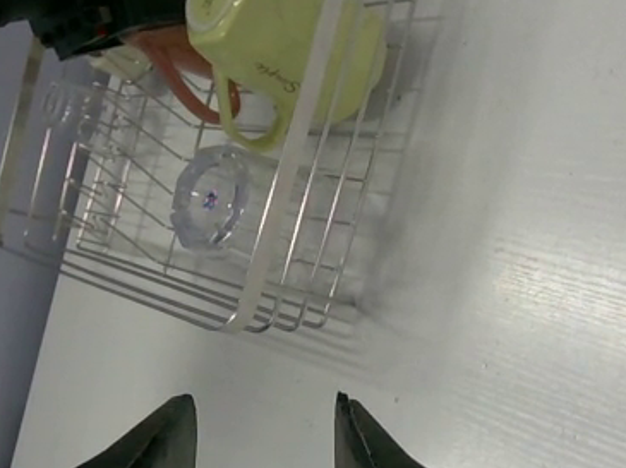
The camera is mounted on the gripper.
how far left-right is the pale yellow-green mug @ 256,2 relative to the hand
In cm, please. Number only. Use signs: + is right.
-1.4
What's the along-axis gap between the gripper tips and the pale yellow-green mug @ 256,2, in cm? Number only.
29.7
